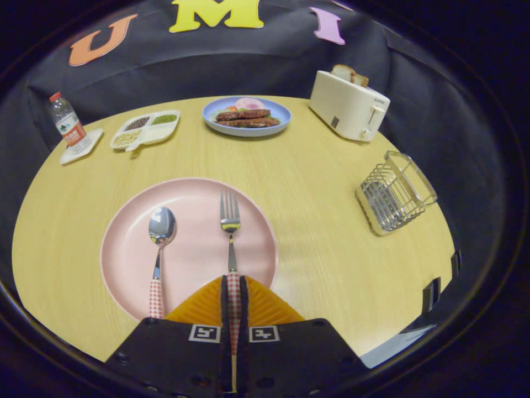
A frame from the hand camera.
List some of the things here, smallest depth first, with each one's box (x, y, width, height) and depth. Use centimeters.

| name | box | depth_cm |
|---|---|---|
| pink plate | [99, 178, 179, 142] | 18.5 |
| spoon with checkered handle | [149, 207, 28, 111] | 19.0 |
| white toaster | [309, 71, 81, 71] | 27.8 |
| white divided dish | [109, 110, 70, 41] | 30.7 |
| grilled meat | [216, 117, 63, 11] | 30.8 |
| grilled meat | [216, 109, 55, 12] | 32.1 |
| blue plate | [203, 96, 88, 41] | 38.4 |

